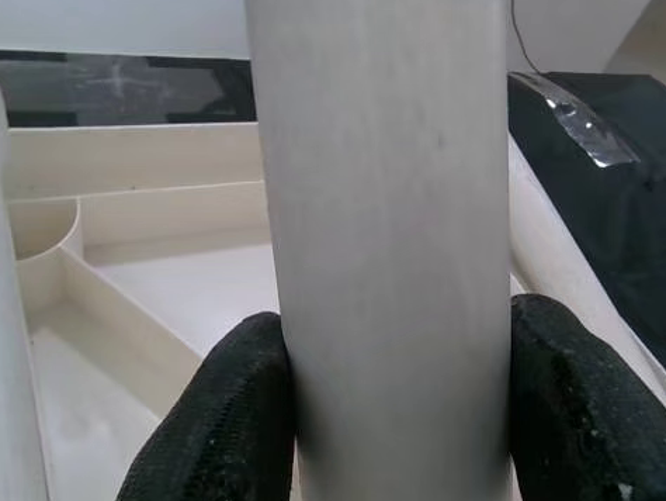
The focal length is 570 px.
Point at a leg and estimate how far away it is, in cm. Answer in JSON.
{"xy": [384, 216], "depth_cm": 7.2}
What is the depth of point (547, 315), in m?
0.08
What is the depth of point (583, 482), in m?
0.06
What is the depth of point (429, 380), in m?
0.08
